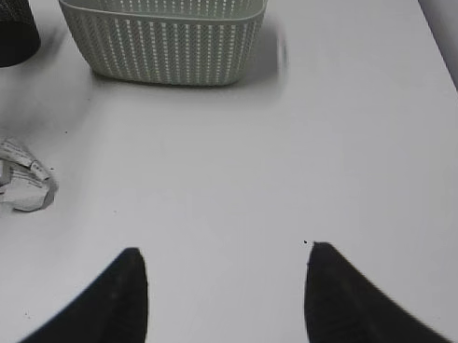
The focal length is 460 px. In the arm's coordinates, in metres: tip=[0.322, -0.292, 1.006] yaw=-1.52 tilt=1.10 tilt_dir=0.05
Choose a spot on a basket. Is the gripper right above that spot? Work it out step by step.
Basket: pixel (167, 45)
Going straight down, the gripper lands: below the image
Error right in the image: about -0.052 m
Error up in the image: about 0.327 m
Image right, in the arm's axes = (cos(yaw), sin(yaw)) = (cos(-1.52), sin(-1.52)) = (0.051, -0.999)
Image up, in the arm's axes = (-sin(yaw), cos(yaw)) = (0.999, 0.051)
Move = error right * image right + error up * image up = -0.052 * (0.051, -0.999) + 0.327 * (0.999, 0.051) = (0.324, 0.069) m
Target = tip + move = (0.322, -0.292) + (0.324, 0.069) = (0.646, -0.223) m
Distance to move = sqrt(0.324^2 + 0.069^2) = 0.331 m
Lined up (within 0.02 m)? 0.331 >= 0.02, so no
